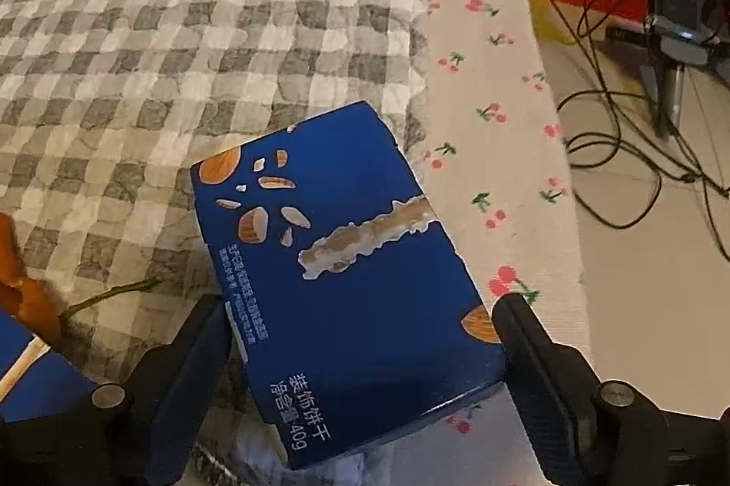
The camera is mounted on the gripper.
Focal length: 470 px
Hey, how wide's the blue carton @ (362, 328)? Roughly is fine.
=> around 2 inches
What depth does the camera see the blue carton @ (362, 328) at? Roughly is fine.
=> around 4 inches
